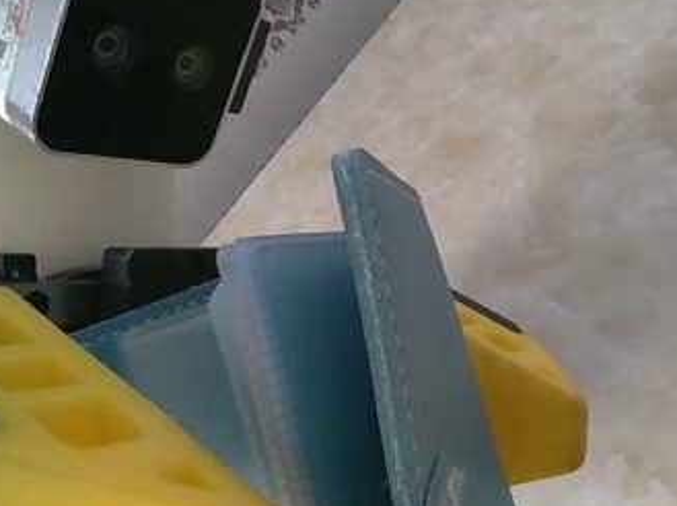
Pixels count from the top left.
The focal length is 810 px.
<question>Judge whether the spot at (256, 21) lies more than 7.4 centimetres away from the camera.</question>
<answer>Yes.</answer>
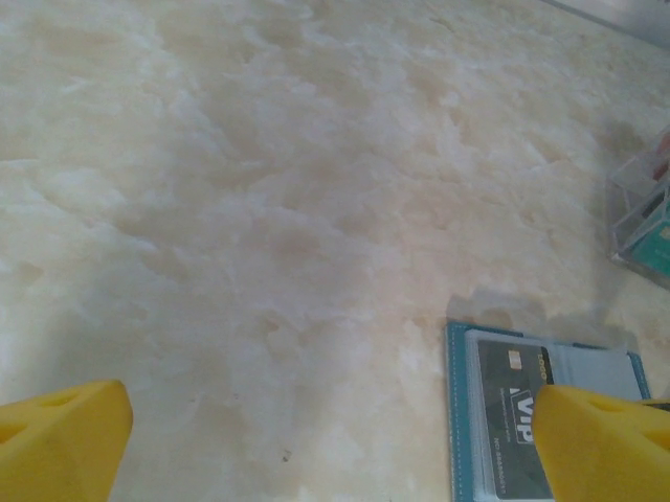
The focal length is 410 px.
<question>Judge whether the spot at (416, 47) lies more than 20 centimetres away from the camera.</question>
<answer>Yes.</answer>
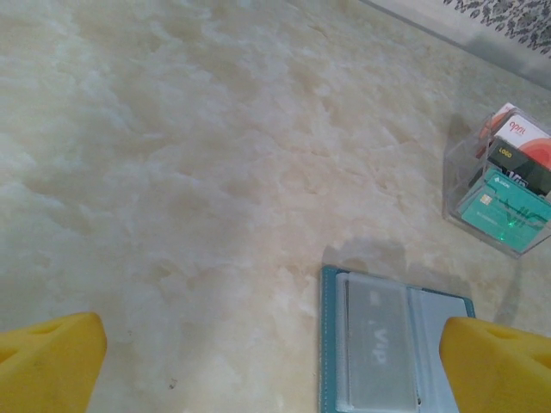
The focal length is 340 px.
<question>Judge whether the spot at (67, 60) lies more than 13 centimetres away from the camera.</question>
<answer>Yes.</answer>
